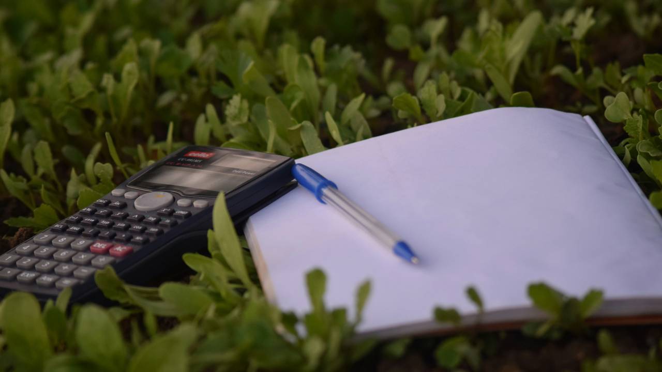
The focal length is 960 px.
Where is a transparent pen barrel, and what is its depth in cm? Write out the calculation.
Location: (359, 217)
Edges: (323, 190), (395, 243)
Size in pixels = √((395 − 323)² + (243 − 190)²) = 89 px
Physical size ≈ 6.9 cm
Depth = focal length × physical size ÷ size in pixels = 960 × 6.9 ÷ 89 = 74.4 cm
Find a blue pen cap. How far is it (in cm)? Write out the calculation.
Location: (312, 180)
Edges: (292, 167), (337, 188)
Size in pixels = √((337 − 292)² + (188 − 167)²) = 50 px
Physical size ≈ 4.1 cm
Depth = focal length × physical size ÷ size in pixels = 960 × 4.1 ÷ 50 = 78.7 cm
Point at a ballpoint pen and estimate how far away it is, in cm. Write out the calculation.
Location: (351, 211)
Edges: (293, 165), (418, 262)
Size in pixels = √((418 − 293)² + (262 − 165)²) = 158 px
Physical size ≈ 12.4 cm
Depth = focal length × physical size ÷ size in pixels = 960 × 12.4 ÷ 158 = 75.3 cm
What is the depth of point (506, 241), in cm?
70.5
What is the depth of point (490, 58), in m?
0.985
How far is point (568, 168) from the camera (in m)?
0.773
